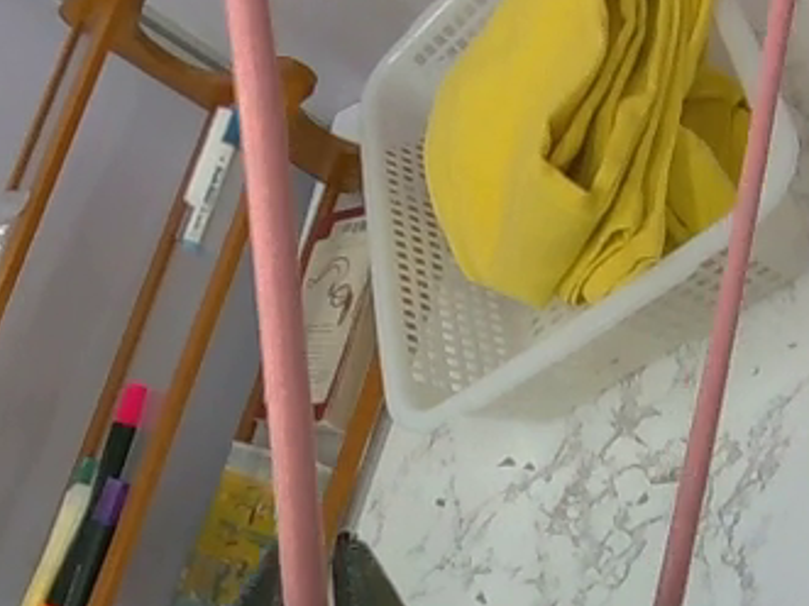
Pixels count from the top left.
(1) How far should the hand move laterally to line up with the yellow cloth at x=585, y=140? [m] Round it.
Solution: 0.13 to the right
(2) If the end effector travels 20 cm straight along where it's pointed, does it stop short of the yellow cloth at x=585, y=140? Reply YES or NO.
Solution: YES.
